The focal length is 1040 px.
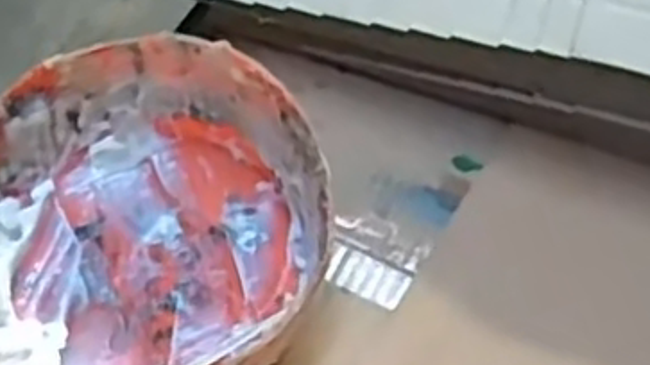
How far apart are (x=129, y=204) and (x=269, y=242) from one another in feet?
0.25

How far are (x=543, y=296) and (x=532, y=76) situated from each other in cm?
10.9

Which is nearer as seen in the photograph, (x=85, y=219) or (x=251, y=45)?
(x=85, y=219)

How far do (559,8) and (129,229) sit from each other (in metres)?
0.24

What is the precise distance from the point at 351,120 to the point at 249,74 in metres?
0.09

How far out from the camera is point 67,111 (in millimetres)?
516

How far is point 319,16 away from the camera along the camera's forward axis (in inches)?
21.21

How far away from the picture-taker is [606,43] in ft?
1.63

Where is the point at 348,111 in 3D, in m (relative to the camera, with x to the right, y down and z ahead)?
(0.012, -0.038, 0.560)

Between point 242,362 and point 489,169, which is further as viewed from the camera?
point 489,169

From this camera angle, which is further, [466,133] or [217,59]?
[466,133]

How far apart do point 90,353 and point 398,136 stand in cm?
19.5

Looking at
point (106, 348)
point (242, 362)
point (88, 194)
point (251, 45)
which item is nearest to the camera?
point (242, 362)

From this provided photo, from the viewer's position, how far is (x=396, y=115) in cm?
56.1

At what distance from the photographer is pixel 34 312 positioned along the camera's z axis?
486 mm

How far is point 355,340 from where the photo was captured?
1.577ft

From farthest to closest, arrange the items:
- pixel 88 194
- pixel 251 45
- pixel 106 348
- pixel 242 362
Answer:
pixel 251 45, pixel 88 194, pixel 106 348, pixel 242 362

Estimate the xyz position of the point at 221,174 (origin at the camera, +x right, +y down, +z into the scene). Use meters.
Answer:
(-0.053, -0.004, 0.528)

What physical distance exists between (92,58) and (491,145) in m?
0.21

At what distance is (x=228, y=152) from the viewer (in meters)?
0.53

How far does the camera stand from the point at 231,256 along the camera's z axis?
0.50 metres

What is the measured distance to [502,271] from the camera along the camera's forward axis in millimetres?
503

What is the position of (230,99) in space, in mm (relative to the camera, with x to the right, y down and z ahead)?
(-46, -41, 509)
